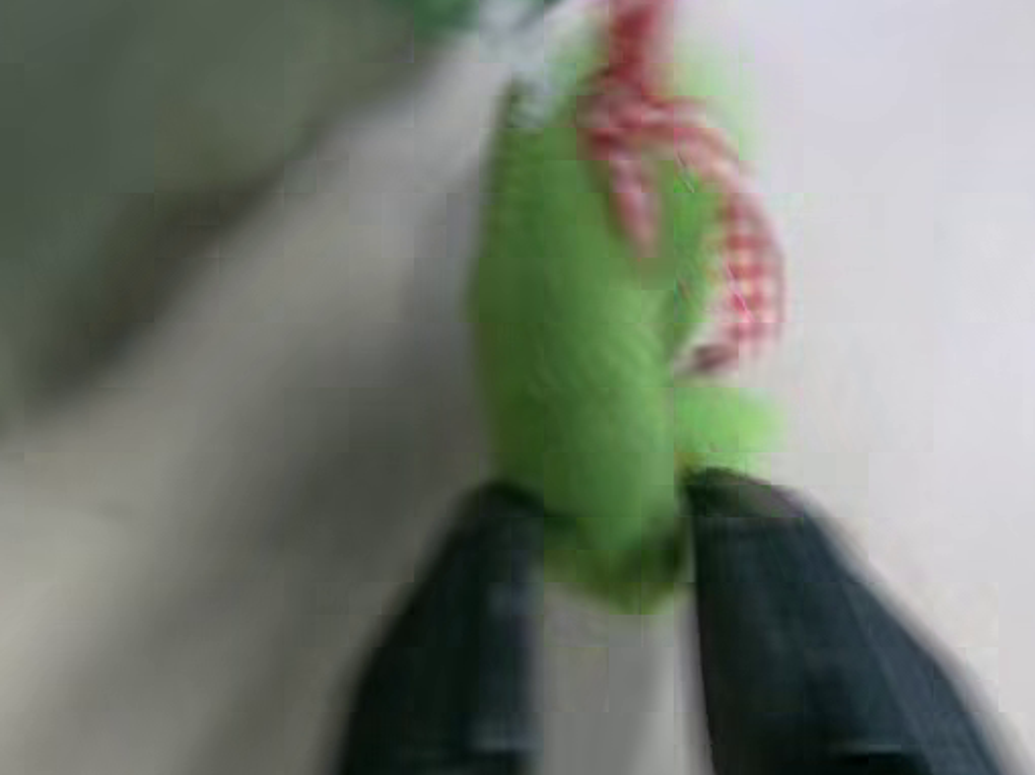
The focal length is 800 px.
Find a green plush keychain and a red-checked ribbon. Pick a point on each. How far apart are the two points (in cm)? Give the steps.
Green plush keychain: at (628, 228), depth ≈ 9.3 cm
Red-checked ribbon: at (632, 120), depth ≈ 10.0 cm
Gap across the image ≈ 1.5 cm
Depth gap = 10.0 − 9.3 = 0.7 cm
Straight-line distance = √(gap across the image² + depth gap²) = √(1.5² + 0.7²) = 1.7 cm
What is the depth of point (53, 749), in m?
0.094
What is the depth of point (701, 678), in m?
0.079
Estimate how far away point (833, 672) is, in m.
0.064
